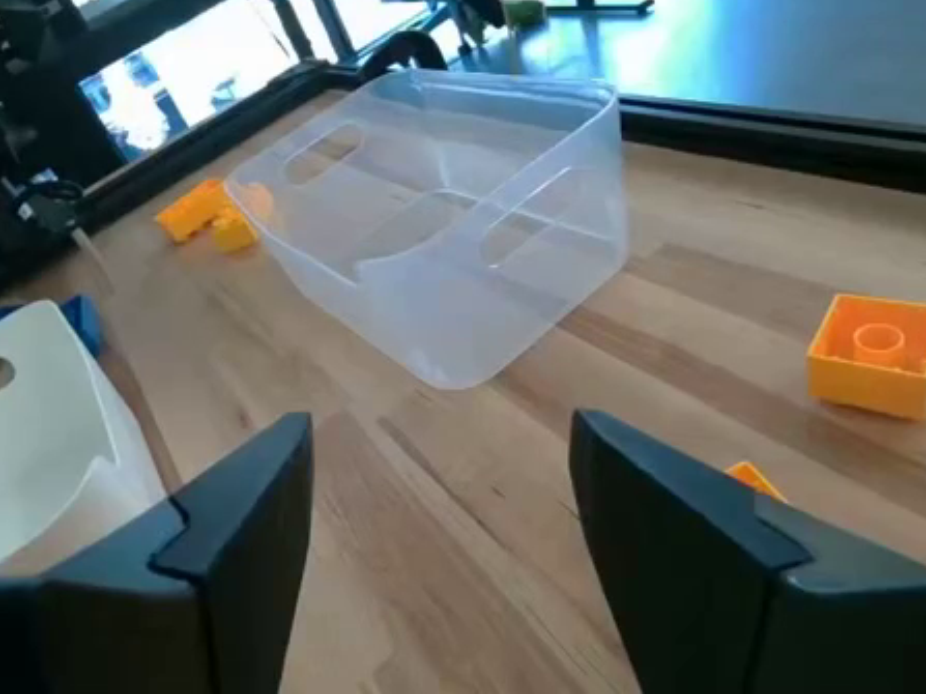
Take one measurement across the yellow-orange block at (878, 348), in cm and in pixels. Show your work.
Real span ≈ 3.6 cm
Edges: (866, 407), (889, 302)
Apparent span = √((889 − 866)² + (407 − 302)²) = 107 px
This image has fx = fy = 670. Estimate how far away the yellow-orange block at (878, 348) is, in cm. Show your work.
Depth = focal length × real span / apparent span = 670 × 3.6 / 107 = 22.5 cm
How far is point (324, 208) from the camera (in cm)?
48.1
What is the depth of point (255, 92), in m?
0.772
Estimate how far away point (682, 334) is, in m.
0.276
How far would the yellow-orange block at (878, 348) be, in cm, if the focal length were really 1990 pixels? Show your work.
Depth = focal length × real span / apparent span = 1990 × 3.6 / 107 = 67.0 cm
